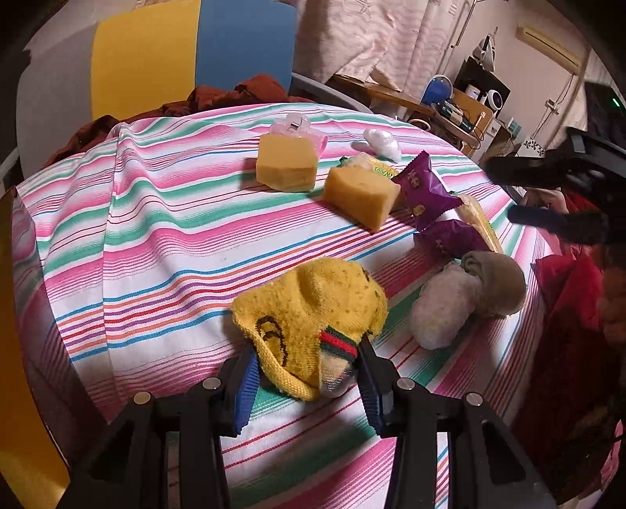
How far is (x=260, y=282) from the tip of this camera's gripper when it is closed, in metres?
0.04

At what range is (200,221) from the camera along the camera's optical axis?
6.62 inches

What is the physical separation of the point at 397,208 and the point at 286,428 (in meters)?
0.23

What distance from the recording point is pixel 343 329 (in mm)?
100

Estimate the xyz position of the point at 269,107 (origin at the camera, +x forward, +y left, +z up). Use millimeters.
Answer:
(325, 62, 273)

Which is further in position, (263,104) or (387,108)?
(387,108)

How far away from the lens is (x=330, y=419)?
106 mm

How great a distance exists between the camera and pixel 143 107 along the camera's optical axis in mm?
509

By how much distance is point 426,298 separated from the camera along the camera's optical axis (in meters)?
0.14

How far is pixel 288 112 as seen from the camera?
0.33 meters

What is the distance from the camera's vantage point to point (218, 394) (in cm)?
7.1

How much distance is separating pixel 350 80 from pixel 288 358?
103.5 cm

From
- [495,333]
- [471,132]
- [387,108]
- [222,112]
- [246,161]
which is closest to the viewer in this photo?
[495,333]

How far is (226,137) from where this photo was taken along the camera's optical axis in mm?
250

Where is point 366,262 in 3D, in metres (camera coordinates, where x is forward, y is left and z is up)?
(0.182, -0.046, 0.009)

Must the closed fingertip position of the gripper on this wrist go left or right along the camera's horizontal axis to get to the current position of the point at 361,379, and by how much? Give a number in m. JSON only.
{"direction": "right", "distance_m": 0.023}

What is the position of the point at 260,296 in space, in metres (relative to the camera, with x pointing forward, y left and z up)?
(0.107, 0.021, -0.011)

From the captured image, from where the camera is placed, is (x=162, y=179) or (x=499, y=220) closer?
(x=162, y=179)

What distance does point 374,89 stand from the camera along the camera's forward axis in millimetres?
709

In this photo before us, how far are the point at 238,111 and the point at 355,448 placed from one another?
42.5 cm

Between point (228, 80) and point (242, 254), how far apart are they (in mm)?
825

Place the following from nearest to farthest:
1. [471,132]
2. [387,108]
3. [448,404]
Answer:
[448,404] → [387,108] → [471,132]

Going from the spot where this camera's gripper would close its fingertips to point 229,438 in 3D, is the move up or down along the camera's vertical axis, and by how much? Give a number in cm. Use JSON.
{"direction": "down", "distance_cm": 4.2}

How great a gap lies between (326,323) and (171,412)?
0.232 ft

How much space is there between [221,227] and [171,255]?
46 millimetres

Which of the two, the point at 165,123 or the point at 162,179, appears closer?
the point at 162,179

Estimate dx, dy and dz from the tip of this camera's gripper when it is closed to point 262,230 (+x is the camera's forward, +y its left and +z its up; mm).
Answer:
(46, 33, 67)
